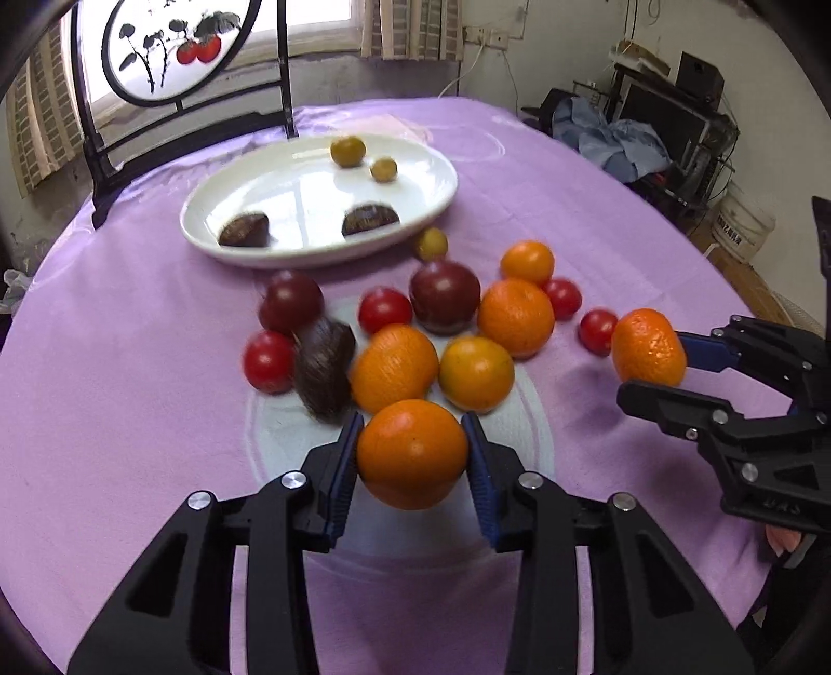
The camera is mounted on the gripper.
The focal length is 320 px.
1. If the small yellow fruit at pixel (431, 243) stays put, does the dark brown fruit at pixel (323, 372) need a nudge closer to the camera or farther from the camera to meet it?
farther
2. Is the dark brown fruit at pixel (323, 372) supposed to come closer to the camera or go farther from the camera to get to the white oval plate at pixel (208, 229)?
farther
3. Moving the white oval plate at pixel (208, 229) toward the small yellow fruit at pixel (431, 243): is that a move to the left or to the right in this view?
right
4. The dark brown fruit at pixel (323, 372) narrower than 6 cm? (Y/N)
Y
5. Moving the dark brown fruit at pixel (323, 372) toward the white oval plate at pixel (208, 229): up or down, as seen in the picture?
up
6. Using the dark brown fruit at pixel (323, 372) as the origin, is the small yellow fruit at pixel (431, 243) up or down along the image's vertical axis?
up
